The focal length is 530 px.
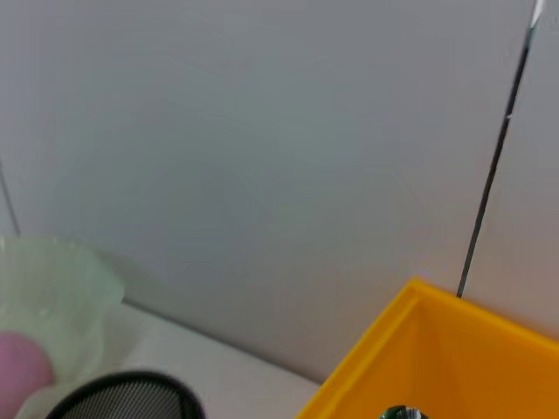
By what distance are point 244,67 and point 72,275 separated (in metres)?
0.255

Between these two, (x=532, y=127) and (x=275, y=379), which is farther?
(x=275, y=379)

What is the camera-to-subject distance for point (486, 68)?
258 mm

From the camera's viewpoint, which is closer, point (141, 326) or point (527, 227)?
point (527, 227)

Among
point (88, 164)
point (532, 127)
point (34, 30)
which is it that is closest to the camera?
point (532, 127)

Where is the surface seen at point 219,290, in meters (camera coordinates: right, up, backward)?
(-0.052, -0.063, -0.416)

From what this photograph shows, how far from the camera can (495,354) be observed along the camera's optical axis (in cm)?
30.8

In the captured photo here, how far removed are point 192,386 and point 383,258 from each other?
0.581 ft

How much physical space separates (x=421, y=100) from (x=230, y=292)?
0.213m

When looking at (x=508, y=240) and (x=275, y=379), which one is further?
(x=275, y=379)

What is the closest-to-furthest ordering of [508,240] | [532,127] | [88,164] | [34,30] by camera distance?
1. [532,127]
2. [508,240]
3. [34,30]
4. [88,164]

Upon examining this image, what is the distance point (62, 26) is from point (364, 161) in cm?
21.4

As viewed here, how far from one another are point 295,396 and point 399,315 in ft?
0.420

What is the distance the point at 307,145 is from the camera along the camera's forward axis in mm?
319

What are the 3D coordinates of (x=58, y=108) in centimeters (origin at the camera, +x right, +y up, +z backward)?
(-16.5, 7.5, -39.0)

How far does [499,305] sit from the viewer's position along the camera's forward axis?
0.311 meters

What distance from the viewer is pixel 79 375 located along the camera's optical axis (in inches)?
14.40

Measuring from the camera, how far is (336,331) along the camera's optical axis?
0.382 meters

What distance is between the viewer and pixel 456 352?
32.2 cm

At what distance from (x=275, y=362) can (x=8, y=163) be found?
0.930 ft

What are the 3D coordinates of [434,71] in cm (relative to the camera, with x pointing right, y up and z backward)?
(7.5, 7.1, -26.9)

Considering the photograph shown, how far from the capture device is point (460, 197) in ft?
0.978

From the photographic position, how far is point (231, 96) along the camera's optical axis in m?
0.319
